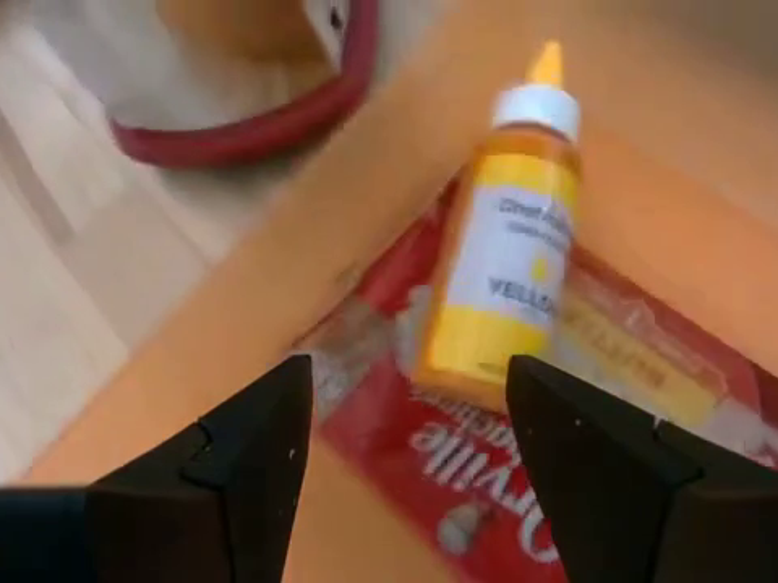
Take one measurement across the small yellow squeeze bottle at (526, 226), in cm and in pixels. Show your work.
Actual size ≈ 3.4 cm
Edges: (454, 209), (572, 237)
Apparent size = √((572 − 454)² + (237 − 209)²) = 121 px
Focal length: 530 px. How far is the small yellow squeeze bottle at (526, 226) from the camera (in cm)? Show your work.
Depth = focal length × actual size / apparent size = 530 × 3.4 / 121 = 14.9 cm
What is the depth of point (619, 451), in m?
0.068
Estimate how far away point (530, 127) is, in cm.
15.3
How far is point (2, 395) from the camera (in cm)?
21.7
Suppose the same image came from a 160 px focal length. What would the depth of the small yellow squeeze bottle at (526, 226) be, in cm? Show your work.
Depth = focal length × actual size / apparent size = 160 × 3.4 / 121 = 4.5 cm
